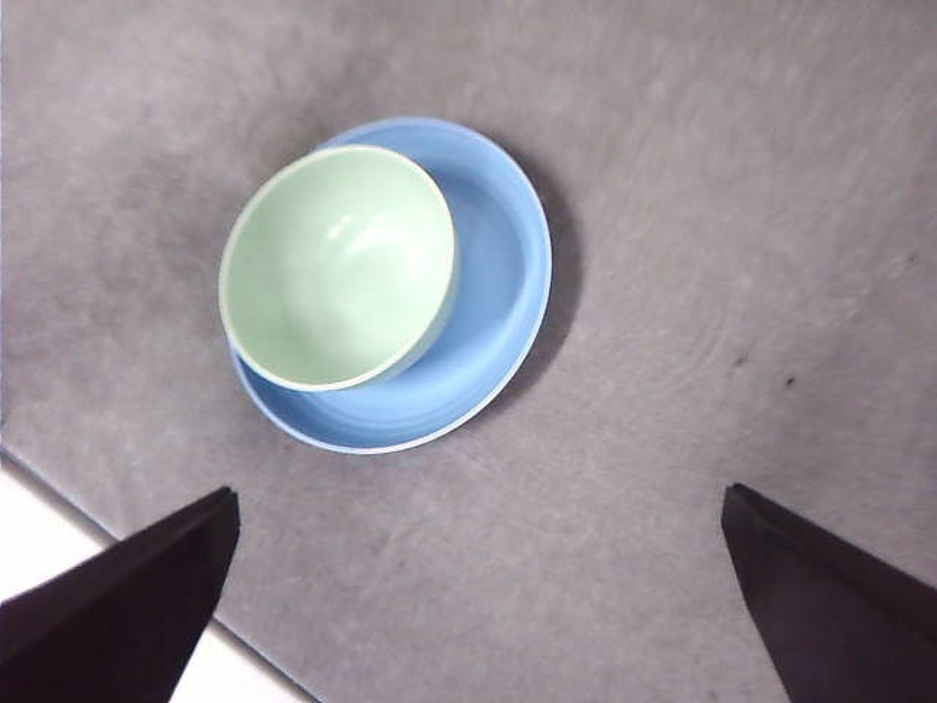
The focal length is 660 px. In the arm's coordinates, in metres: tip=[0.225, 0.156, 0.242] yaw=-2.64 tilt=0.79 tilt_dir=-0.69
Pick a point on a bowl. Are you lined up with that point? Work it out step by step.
Bowl: pixel (338, 264)
Going straight down, the gripper lands at: (637, 560)
Error right in the picture ≈ -0.165 m
Error up in the picture ≈ 0.174 m
Picture right, in the arm's axes = (cos(yaw), sin(yaw)) = (cos(-2.64), sin(-2.64)) = (-0.877, -0.481)
Picture up, in the arm's axes = (-sin(yaw), cos(yaw)) = (0.481, -0.877)
Move = error right × picture right + error up × picture up = -0.165 × (-0.877, -0.481) + 0.174 × (0.481, -0.877) = (0.228, -0.073) m
Target = tip + move = (0.225, 0.156) + (0.228, -0.073) = (0.453, 0.083) m
Length of the move = √(0.228² + (-0.073)²) = 0.239 m
Lined up (within 0.02 m)? 0.239 ≥ 0.02, so no
